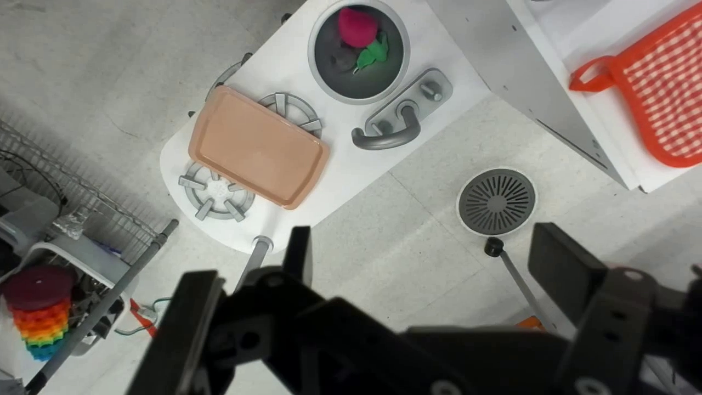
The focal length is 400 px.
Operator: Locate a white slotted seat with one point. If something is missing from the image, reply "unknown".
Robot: unknown
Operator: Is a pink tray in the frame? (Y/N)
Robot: Y
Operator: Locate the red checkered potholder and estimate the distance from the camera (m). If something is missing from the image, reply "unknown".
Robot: <669, 92>, 0.275 metres
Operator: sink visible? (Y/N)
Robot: Y
